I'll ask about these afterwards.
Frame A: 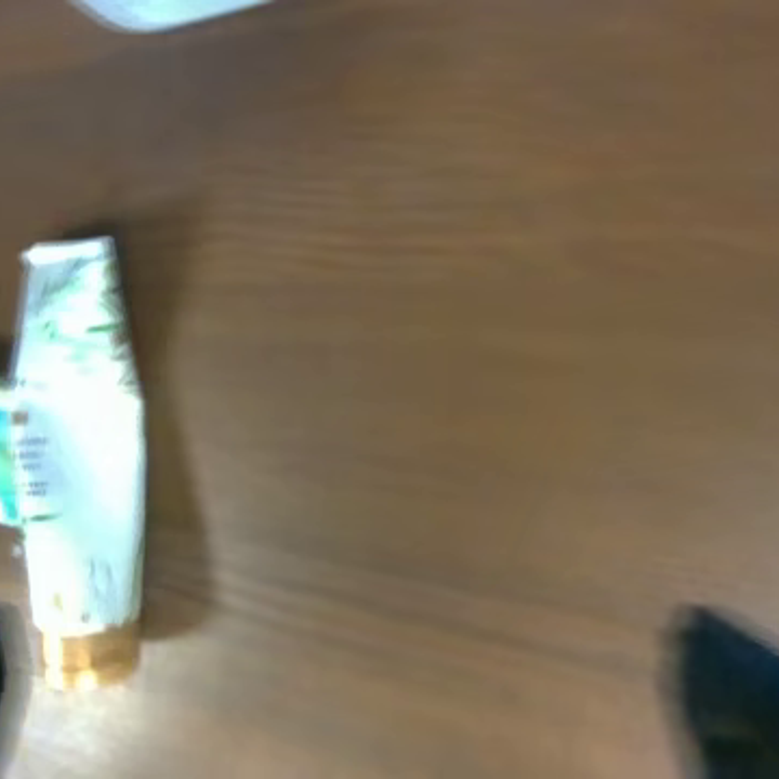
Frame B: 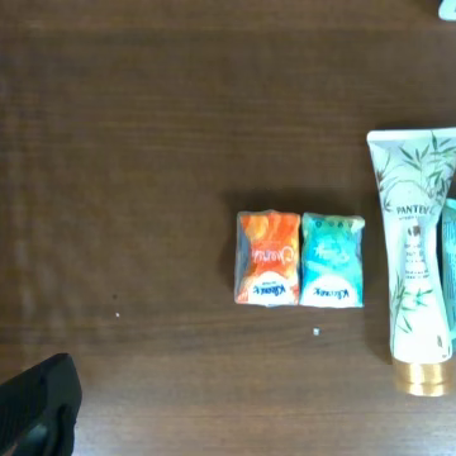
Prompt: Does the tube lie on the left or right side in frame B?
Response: right

